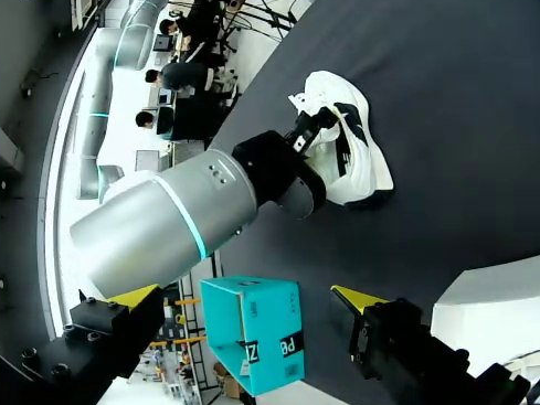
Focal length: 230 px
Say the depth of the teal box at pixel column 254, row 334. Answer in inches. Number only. 18.4
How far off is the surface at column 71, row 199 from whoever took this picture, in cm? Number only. 241.6
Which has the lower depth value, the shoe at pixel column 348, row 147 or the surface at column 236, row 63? shoe at pixel column 348, row 147
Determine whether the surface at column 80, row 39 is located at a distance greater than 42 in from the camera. yes
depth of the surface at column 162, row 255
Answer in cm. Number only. 17.1
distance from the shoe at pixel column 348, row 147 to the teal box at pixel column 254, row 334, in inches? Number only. 17.1
